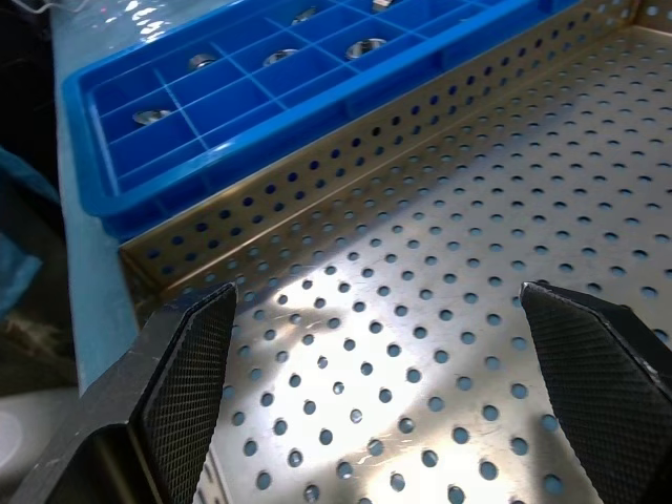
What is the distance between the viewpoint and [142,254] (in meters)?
0.207

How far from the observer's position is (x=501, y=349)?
0.563 ft

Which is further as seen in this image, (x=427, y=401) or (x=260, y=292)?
(x=260, y=292)

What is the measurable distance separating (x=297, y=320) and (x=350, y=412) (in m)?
0.053

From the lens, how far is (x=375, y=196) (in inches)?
9.60

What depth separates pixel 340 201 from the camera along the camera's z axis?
24.6cm

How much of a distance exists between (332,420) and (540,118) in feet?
0.730

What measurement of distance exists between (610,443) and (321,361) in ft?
0.428

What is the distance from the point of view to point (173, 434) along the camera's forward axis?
0.064 m

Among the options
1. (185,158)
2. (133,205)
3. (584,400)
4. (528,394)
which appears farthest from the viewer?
(185,158)

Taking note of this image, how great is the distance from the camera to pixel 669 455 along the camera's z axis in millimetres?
58

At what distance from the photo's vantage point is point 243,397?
18.3 cm

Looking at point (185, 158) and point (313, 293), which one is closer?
point (313, 293)

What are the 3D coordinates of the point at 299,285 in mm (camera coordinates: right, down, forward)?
(-16, 16, 217)

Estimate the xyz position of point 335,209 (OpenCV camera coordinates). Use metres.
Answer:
(0.003, -0.027, 0.242)

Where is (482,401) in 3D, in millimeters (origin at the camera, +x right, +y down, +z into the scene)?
(59, 57, 160)

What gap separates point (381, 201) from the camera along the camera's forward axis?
0.790 ft

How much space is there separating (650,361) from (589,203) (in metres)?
0.173

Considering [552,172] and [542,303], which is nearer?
[542,303]

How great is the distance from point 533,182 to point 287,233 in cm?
14.1

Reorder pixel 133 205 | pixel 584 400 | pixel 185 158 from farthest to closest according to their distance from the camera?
1. pixel 185 158
2. pixel 133 205
3. pixel 584 400

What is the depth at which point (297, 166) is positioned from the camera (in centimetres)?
22.2

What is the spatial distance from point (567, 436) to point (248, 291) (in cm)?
16.7
